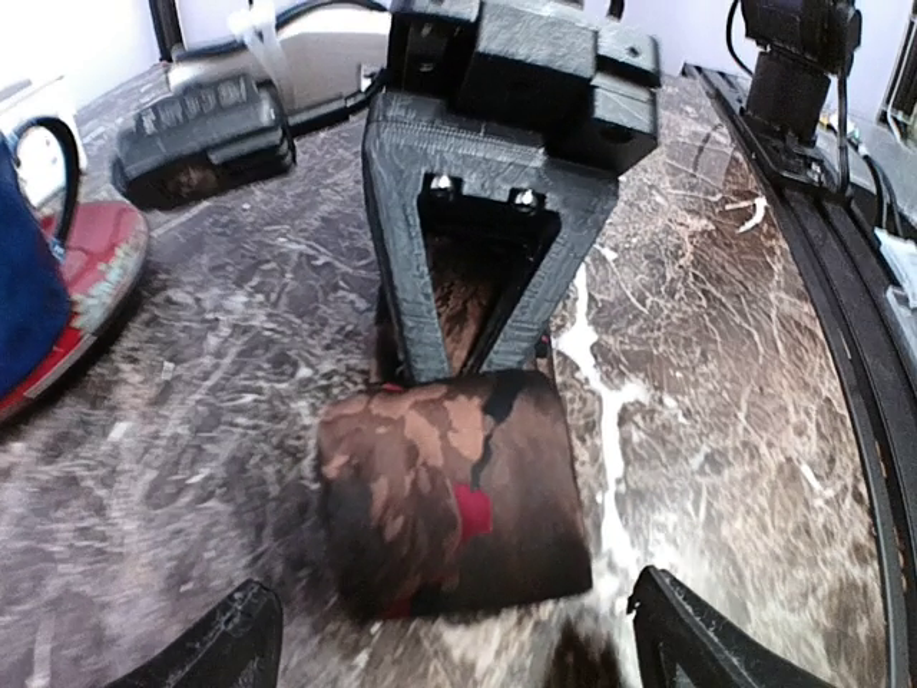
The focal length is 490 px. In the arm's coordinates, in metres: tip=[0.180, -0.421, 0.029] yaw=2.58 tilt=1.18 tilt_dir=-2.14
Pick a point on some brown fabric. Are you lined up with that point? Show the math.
Brown fabric: pixel (453, 515)
Going straight down, the gripper lands at: (458, 606)
Gap right in the image ≈ -0.001 m
Gap up in the image ≈ 0.009 m
Image right, in the arm's axes = (cos(yaw), sin(yaw)) = (cos(2.58), sin(2.58)) = (-0.846, 0.533)
Image up, in the arm's axes = (-sin(yaw), cos(yaw)) = (-0.533, -0.846)
Move = gap right * image right + gap up * image up = -0.001 * (-0.846, 0.533) + 0.009 * (-0.533, -0.846) = (-0.004, -0.008) m
Goal = tip + move = (0.180, -0.421) + (-0.004, -0.008) = (0.176, -0.429) m
Length of the move = sqrt((-0.004)^2 + (-0.008)^2) = 0.009 m
Lined up (within 0.02 m)? 0.009 < 0.02, so yes
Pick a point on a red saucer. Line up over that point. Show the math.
Red saucer: pixel (109, 235)
Going straight down, the gripper lands at: (458, 606)
Gap right in the image ≈ -0.172 m
Gap up in the image ≈ 0.157 m
Image right, in the arm's axes = (cos(yaw), sin(yaw)) = (cos(2.58), sin(2.58)) = (-0.846, 0.533)
Image up, in the arm's axes = (-sin(yaw), cos(yaw)) = (-0.533, -0.846)
Move = gap right * image right + gap up * image up = -0.172 * (-0.846, 0.533) + 0.157 * (-0.533, -0.846) = (0.062, -0.224) m
Goal = tip + move = (0.180, -0.421) + (0.062, -0.224) = (0.242, -0.645) m
Length of the move = sqrt(0.062^2 + (-0.224)^2) = 0.232 m
Already lined up (within 0.02 m)? 0.232 >= 0.02, so no
